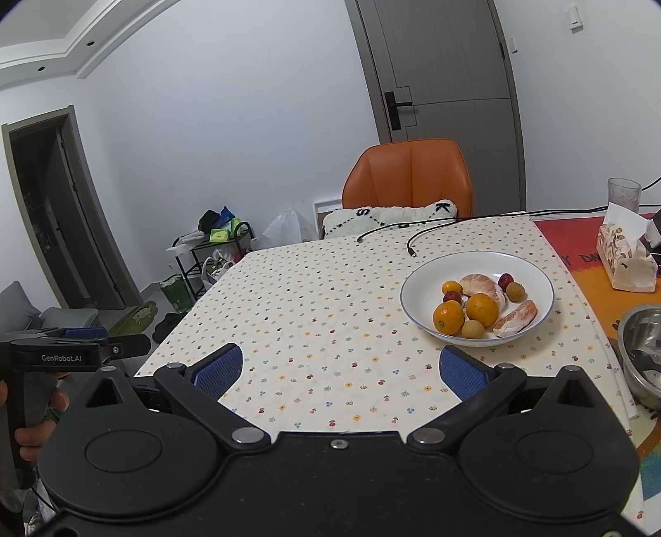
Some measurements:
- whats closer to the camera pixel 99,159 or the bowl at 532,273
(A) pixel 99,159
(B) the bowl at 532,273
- B
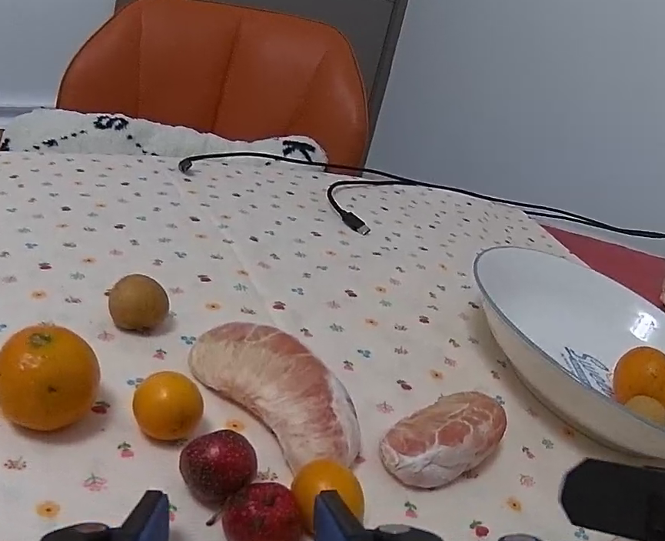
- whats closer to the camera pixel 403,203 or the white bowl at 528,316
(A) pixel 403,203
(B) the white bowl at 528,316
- B
